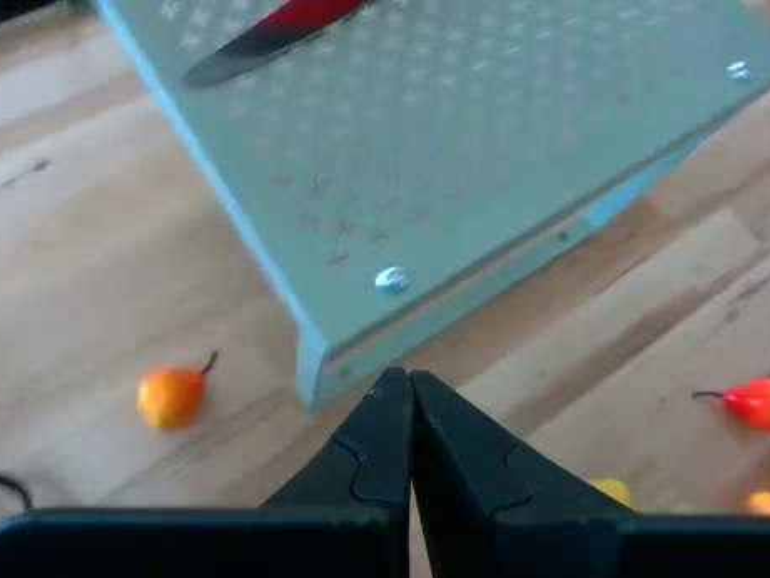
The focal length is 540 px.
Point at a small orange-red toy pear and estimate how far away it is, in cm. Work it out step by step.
Pixel: (172, 386)
Endpoints: (173, 368), (189, 423)
Size in the image = √((189 - 173)² + (423 - 368)²) = 57 px
Real size ≈ 3.0 cm
Depth = focal length × real size / size in the image = 540 × 3.0 / 57 = 28.4 cm
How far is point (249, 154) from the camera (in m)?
0.173
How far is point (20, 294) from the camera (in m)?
0.305
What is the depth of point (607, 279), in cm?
34.9
